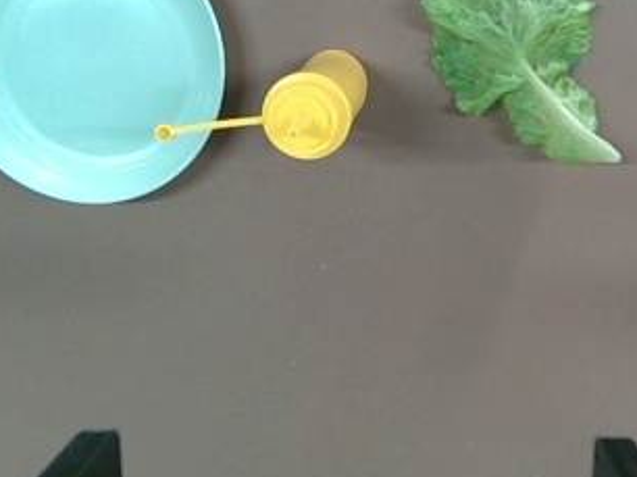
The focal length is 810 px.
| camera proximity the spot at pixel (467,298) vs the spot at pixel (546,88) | The spot at pixel (546,88) |
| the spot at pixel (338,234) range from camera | 598 mm |
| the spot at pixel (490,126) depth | 557 mm |
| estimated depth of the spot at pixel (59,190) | 594 mm |
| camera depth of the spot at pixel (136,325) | 646 mm |
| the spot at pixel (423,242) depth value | 591 mm |
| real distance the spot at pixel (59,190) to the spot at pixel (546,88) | 348 mm |
